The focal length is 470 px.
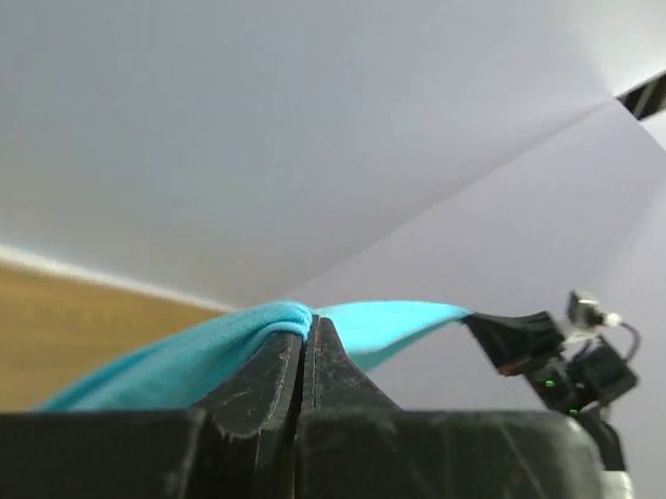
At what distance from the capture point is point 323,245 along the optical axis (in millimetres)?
1019

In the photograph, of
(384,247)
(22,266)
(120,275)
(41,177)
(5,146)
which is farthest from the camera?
(384,247)

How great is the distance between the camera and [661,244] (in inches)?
35.13

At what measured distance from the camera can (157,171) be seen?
61.2 cm

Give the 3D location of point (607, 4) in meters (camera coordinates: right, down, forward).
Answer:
(0.415, -0.371, 0.731)

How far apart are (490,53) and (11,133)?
0.63 metres

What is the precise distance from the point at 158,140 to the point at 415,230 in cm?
65.7

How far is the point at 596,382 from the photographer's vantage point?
623mm

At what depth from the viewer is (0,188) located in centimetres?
52.2

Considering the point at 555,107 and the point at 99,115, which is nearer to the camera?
the point at 99,115

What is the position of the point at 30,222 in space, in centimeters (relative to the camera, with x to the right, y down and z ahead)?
(-38.0, -3.4, 58.5)

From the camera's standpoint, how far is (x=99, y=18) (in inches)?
16.56

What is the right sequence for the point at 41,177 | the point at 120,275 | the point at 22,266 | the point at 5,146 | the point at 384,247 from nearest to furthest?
the point at 5,146 < the point at 41,177 < the point at 22,266 < the point at 120,275 < the point at 384,247

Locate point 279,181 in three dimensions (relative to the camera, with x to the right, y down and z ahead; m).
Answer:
(-0.085, -0.107, 0.748)

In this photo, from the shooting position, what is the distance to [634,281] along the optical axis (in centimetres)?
89.8

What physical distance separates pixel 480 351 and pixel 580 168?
429mm

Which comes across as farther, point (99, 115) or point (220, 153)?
point (220, 153)

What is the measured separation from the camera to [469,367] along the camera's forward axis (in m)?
0.98

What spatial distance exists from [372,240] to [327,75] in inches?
21.51

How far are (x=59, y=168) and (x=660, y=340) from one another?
100.5cm

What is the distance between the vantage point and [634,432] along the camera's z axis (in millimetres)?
843

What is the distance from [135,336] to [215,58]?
0.45 m

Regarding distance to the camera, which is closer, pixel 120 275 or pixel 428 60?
pixel 428 60
